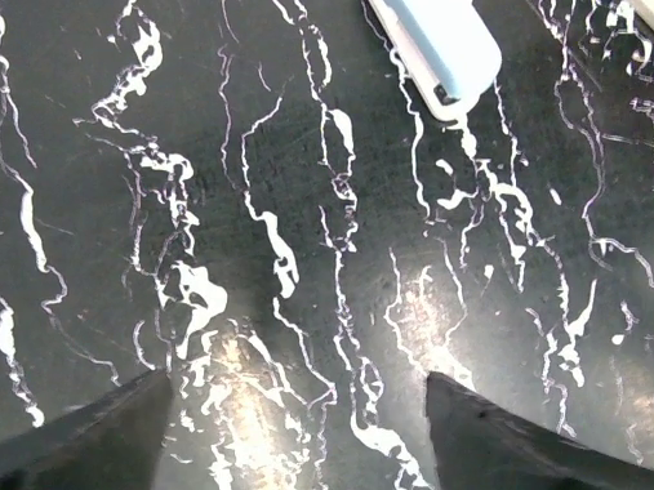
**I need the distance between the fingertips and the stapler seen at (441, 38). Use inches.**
roughly 7.9 inches

